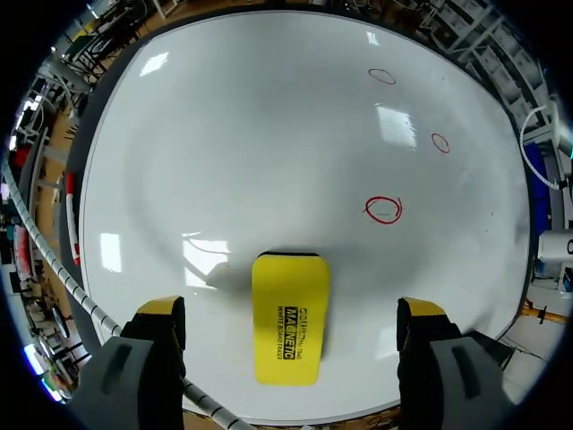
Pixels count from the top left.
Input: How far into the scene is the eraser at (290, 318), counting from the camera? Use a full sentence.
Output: The eraser at (290, 318) sits 0.110 m from the camera.
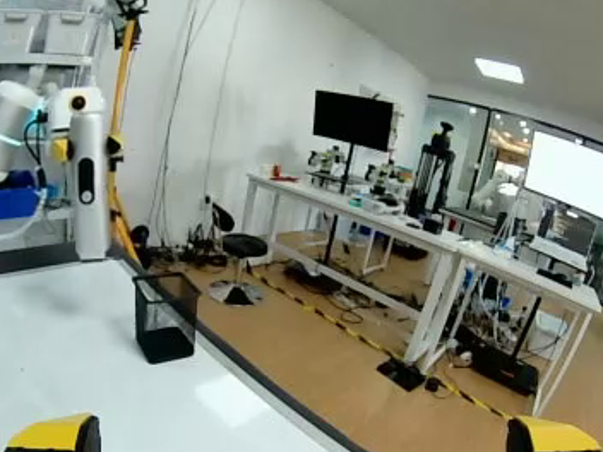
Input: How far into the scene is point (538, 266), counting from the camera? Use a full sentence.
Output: Point (538, 266) sits 1.672 m from the camera.
